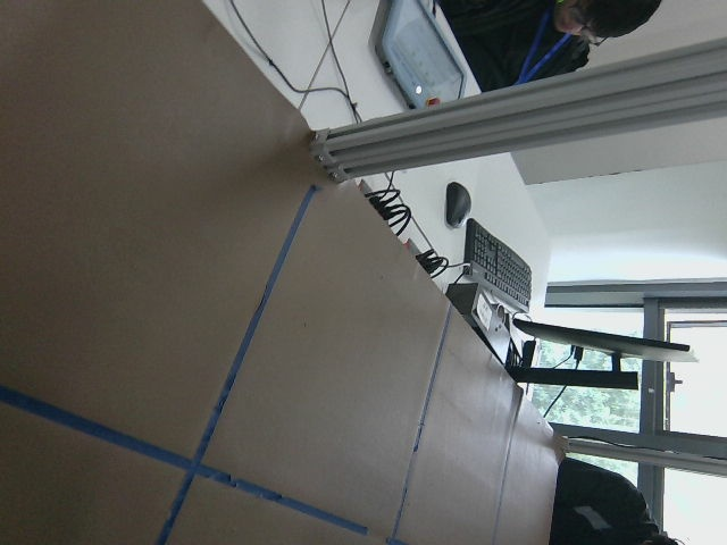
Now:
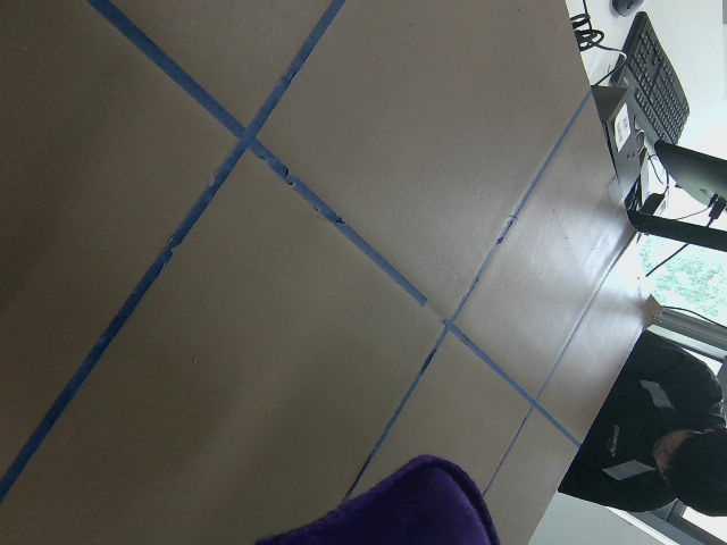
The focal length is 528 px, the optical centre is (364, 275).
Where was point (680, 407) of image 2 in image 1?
[615, 524]
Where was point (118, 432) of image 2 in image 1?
out of view
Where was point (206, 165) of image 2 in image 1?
[164, 504]
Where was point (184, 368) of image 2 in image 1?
out of view
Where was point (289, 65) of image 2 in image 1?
[218, 395]
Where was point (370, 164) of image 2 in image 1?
[295, 438]
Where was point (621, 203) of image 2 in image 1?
[504, 371]
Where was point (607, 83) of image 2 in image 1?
[460, 280]
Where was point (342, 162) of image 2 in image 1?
[273, 449]
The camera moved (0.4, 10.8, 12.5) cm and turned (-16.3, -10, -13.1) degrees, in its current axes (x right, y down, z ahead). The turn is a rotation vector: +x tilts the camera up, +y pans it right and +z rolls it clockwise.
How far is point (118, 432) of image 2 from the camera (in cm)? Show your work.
In image 1: out of view, so can't triangulate
Depth by eye ≈ 41.6 cm
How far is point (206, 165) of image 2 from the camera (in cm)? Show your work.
In image 1: (164, 504)
Lens distortion: small
With the camera's turn undone = (164, 504) rotated by (16.3, 10, 13.1) degrees = (248, 301)
Parallax in y = 301 - 165 = 136 px
Pixels from centre = 301 - 275 = 26 px
Depth = (focal length · move down - pixels from centre · move ahead) / parallax = (528 · 10.8 - 26 · 12.5) / 136 = (5702.4 - 325) / 136 = 5377.4 / 136 = 39.5 cm
